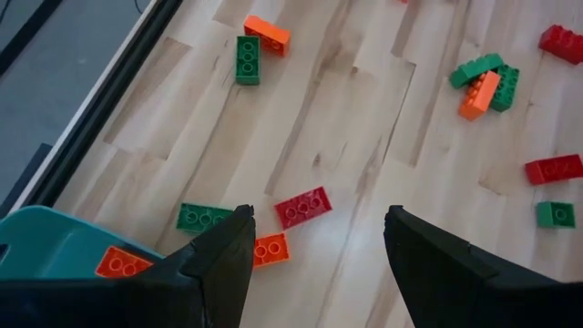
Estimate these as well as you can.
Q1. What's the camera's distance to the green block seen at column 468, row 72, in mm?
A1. 406 millimetres

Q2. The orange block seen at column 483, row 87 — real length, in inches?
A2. 2.8 inches

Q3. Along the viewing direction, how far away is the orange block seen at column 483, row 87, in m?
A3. 0.401 metres

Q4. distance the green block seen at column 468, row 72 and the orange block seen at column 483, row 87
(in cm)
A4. 2.9 centimetres

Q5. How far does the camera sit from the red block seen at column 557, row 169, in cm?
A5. 38.8 centimetres

